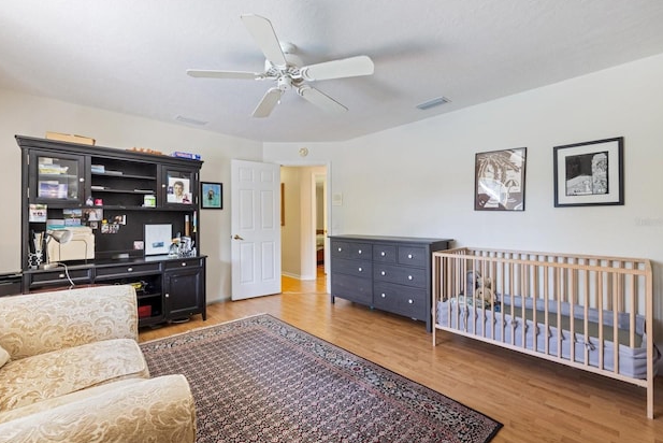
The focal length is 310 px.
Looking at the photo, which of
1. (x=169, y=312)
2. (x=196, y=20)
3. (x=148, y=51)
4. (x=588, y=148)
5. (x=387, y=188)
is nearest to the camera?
(x=196, y=20)

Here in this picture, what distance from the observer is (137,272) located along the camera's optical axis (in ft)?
10.3

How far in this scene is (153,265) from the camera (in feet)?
10.6

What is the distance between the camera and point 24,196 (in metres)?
2.68

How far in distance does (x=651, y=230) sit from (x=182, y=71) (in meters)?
3.85

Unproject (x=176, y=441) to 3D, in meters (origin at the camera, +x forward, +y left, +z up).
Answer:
(0.93, 0.47, -0.66)

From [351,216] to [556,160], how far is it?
2630 mm

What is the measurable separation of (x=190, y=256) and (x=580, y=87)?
4.18m

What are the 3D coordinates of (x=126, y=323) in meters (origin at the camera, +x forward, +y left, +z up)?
(1.99, 1.33, -0.66)

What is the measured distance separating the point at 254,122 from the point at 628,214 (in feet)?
12.2

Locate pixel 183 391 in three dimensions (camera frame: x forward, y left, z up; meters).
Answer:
(1.01, 0.49, -0.56)

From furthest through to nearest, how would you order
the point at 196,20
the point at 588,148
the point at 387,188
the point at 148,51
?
the point at 387,188 → the point at 588,148 → the point at 148,51 → the point at 196,20

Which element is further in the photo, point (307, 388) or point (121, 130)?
point (121, 130)

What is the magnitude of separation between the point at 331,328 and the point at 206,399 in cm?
151

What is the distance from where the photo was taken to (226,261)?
4.40m

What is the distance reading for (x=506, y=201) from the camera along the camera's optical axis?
10.0 ft

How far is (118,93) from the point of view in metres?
2.90

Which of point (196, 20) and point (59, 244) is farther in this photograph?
point (59, 244)

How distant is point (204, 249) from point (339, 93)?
2730 mm

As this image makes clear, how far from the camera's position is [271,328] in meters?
3.25

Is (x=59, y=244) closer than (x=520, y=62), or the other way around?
(x=520, y=62)

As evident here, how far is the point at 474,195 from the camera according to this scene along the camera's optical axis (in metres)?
3.31

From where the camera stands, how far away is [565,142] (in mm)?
2700
